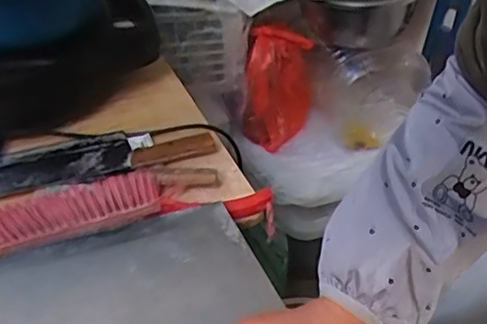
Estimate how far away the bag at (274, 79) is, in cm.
132.3
